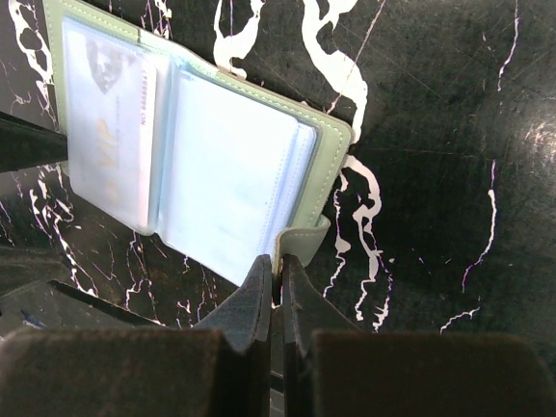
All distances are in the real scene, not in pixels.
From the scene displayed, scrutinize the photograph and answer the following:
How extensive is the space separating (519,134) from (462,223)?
0.036 metres

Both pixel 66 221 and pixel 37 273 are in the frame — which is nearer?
pixel 37 273

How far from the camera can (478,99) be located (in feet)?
0.385

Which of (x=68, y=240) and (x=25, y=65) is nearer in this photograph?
(x=25, y=65)

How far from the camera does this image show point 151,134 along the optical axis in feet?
0.569

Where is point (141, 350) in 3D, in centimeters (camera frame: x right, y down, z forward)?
(-1.2, 1.2, 3.2)

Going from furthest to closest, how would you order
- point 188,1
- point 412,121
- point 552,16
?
1. point 188,1
2. point 412,121
3. point 552,16

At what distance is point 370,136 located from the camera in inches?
5.45

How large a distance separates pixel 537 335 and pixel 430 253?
50 mm

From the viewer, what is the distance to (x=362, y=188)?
14.9cm

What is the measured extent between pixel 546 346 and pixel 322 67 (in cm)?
13.4

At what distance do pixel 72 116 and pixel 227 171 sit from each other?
96 millimetres

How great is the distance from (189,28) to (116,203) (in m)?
0.103

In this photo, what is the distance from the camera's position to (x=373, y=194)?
14.7 centimetres

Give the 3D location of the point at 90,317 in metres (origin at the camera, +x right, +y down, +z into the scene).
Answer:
(-0.159, 0.092, 0.317)

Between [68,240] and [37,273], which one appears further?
[68,240]

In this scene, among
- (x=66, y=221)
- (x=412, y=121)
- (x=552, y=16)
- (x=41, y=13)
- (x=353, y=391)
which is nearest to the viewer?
(x=353, y=391)

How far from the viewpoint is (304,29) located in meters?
0.133

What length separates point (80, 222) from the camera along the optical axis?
0.840 ft

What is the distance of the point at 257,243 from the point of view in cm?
17.3

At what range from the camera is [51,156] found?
0.211 m

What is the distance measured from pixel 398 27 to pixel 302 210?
2.95 inches

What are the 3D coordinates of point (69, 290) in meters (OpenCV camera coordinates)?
(-0.173, 0.068, 0.312)
